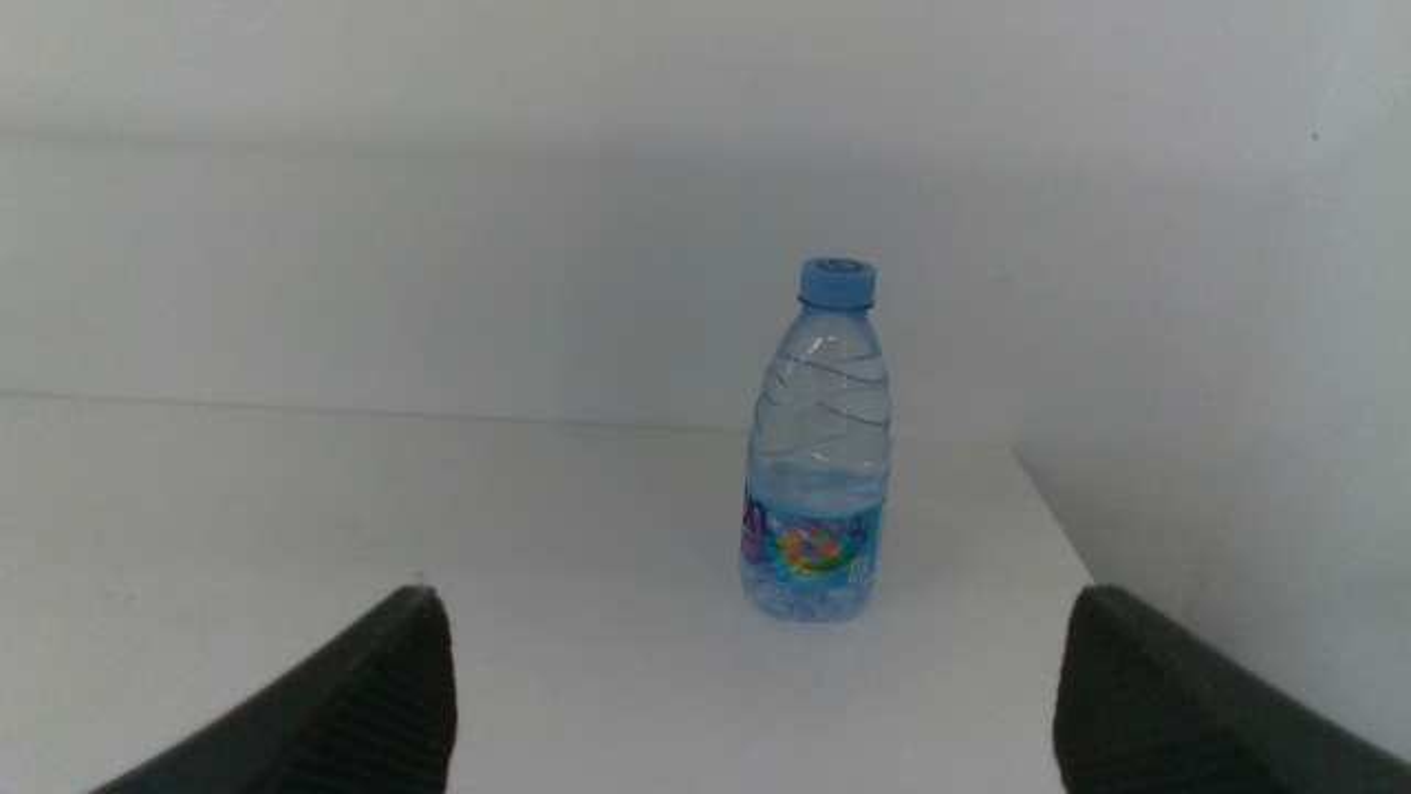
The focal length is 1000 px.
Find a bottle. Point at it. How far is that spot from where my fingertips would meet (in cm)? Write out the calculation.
Where the fingertips would meet: at (760, 662), depth: about 11.9 cm
Bottle: at (821, 437), depth: about 43.5 cm
Ahead = object depth - fingertip depth = 43.5 - 11.9 = 31.6 cm
Right of the fingertips: about 4.4 cm
Down from the fingertips: about -1.3 cm
Total distance = sqrt(ahead^2 + right^2 + down^2) = sqrt(31.6^2 + 4.4^2 + (-1.3)^2) = 31.9 cm
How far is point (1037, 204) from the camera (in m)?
0.61
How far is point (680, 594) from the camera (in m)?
0.50
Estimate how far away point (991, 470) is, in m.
0.65
